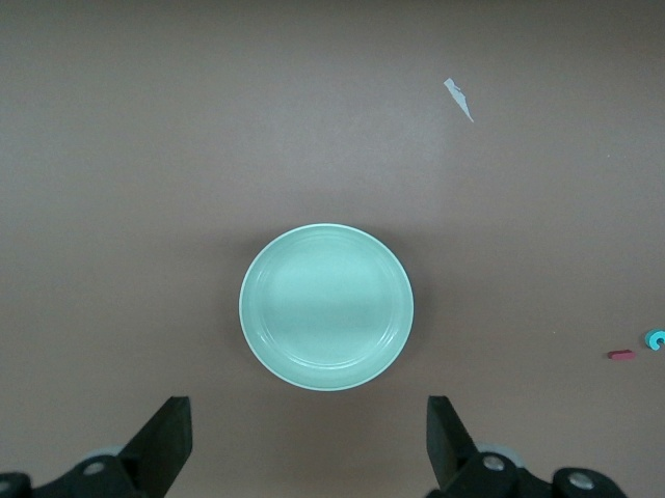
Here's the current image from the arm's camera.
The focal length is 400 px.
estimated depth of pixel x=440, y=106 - 44.5 centimeters.
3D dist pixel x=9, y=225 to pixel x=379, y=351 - 46.4 centimeters.
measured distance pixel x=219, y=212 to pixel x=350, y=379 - 25.0 centimeters.
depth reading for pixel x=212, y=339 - 49.4 centimeters.
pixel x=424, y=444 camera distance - 51.3 centimeters.
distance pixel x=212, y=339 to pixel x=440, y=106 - 38.3 centimeters.
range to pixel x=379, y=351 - 47.8 centimeters.
